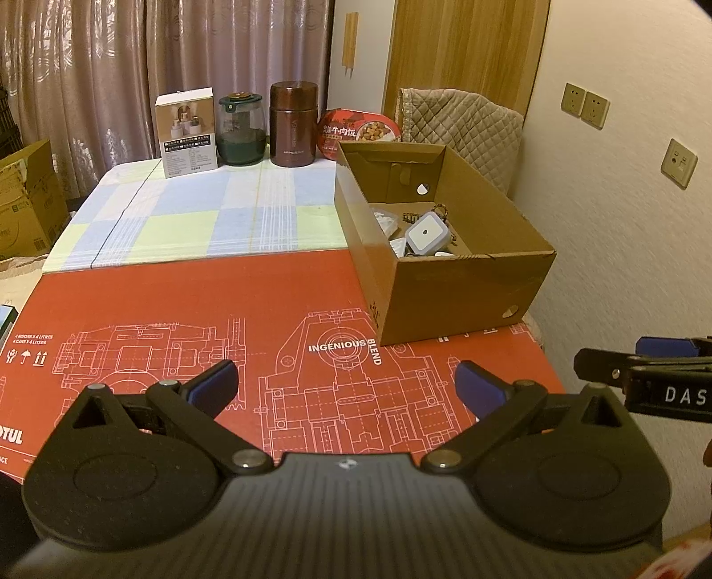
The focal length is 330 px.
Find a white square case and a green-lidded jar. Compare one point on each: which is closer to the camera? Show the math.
White square case: pixel (424, 232), depth ~ 50.9 cm
Green-lidded jar: pixel (240, 129), depth ~ 67.4 cm
Compare the depths: 50.9 < 67.4
Closer to the camera: white square case
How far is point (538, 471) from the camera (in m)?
0.049
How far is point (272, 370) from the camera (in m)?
0.354
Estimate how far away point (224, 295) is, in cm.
43.3
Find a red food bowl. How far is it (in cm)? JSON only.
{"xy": [356, 132], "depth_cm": 73.3}
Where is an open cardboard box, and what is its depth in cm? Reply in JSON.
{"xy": [463, 285], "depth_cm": 34.3}
